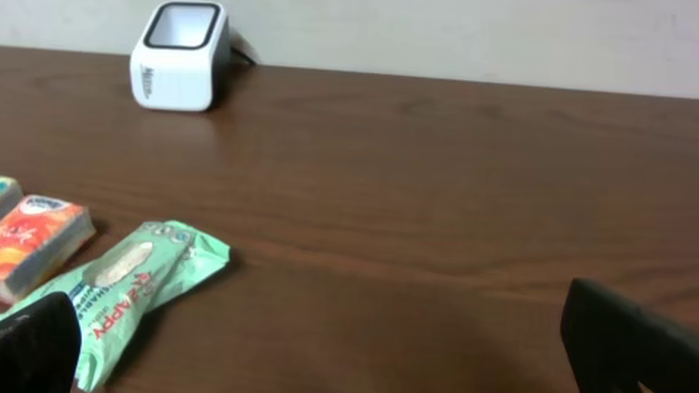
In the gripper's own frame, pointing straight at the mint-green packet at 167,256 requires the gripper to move down.
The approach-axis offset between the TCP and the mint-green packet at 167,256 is 168 mm.
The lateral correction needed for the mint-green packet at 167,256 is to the left.
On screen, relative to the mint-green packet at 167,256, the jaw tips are lower.
